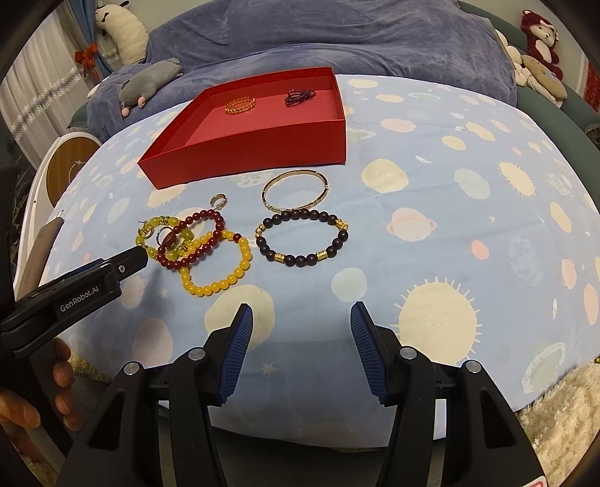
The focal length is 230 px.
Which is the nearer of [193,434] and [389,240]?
[193,434]

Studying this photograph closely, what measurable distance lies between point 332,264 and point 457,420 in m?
0.130

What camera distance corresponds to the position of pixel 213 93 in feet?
1.129

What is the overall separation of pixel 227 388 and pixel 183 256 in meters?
0.145

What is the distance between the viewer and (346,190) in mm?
202

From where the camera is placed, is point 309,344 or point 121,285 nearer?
point 309,344

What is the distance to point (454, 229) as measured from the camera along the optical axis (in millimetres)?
165

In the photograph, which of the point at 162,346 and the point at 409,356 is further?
the point at 162,346

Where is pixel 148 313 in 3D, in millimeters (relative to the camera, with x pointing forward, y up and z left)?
(165, -53, 132)

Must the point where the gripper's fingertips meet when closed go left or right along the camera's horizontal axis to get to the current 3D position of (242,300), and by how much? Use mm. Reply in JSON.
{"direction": "left", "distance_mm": 43}

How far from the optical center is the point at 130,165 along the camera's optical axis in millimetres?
324

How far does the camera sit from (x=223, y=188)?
0.752 ft

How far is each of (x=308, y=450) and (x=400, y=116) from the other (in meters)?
0.385

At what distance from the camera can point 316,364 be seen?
132 millimetres

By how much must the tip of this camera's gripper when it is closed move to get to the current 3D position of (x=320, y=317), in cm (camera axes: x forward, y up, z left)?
(1.8, -0.6, -1.1)

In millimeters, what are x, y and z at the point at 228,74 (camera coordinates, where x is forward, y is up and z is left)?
(736, 753, 308)

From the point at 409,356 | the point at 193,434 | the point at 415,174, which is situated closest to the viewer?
the point at 193,434

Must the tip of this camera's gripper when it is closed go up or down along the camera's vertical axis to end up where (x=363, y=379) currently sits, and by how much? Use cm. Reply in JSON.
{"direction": "down", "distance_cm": 4.0}

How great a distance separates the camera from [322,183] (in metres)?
0.211

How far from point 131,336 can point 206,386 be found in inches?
5.92

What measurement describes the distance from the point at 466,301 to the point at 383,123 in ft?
0.797

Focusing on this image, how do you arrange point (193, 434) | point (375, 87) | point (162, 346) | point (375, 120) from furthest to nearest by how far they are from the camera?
point (375, 87) → point (375, 120) → point (162, 346) → point (193, 434)

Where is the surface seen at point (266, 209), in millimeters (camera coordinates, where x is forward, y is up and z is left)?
(204, 38, 31)

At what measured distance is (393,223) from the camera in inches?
6.95

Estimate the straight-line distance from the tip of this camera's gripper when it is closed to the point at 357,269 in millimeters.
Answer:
55

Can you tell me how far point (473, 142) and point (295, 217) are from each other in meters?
0.272

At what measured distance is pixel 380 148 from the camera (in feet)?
0.758
